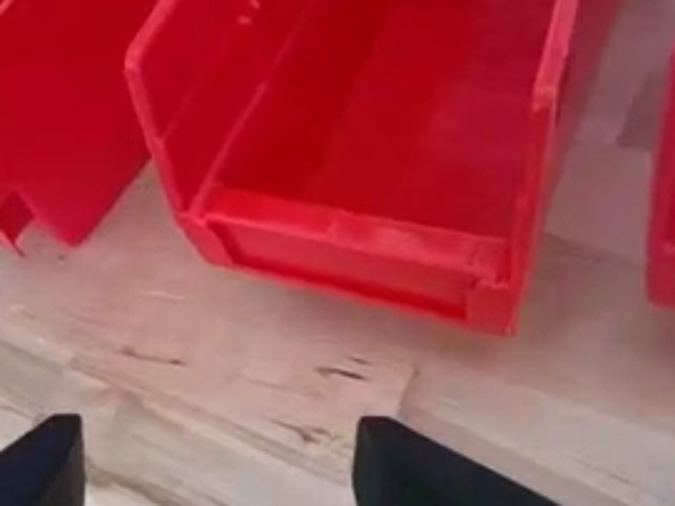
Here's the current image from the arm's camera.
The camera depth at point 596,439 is 23.2 cm.
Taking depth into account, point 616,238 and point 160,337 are 14.5 cm apart.
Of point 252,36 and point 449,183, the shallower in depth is point 252,36.
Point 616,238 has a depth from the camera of 26.4 cm.
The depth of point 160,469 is 25.0 cm.
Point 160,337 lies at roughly 27.6 cm from the camera.
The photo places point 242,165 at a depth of 25.5 cm.
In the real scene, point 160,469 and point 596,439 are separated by 12.5 cm, point to point.
